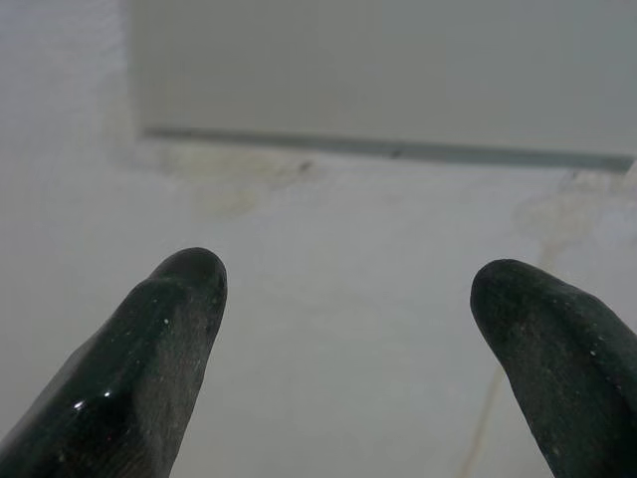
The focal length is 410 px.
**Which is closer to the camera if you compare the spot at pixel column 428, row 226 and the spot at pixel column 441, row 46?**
The spot at pixel column 441, row 46

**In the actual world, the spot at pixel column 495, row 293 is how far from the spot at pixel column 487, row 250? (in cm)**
Around 22.5 centimetres

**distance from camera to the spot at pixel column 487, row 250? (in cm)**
Around 30.1 centimetres

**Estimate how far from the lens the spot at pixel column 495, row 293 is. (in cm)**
Around 9.2 centimetres

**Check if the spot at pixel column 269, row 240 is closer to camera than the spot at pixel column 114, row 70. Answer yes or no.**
No

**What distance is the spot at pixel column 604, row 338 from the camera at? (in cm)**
Around 6.3 centimetres

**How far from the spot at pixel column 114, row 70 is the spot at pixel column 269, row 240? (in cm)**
Around 13.8 centimetres

